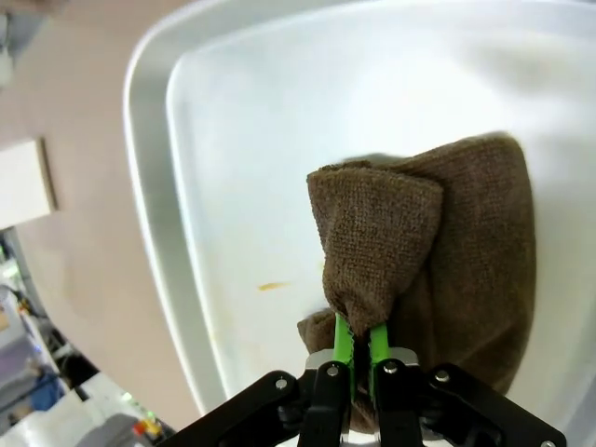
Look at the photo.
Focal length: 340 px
camera to point (84,140) longer than camera to point (231,260)?

yes

Please tell me the depth of point (534,327) as seen from the camera.

12.4 cm

What distance is point (566,232) from the camera at?

10.6 cm

i need the depth for point (482,300)

12.2 cm

What's the depth to point (332,239)?

13.3 cm

I need to know: is point (439,153) over 8.7 cm from the camera?

yes

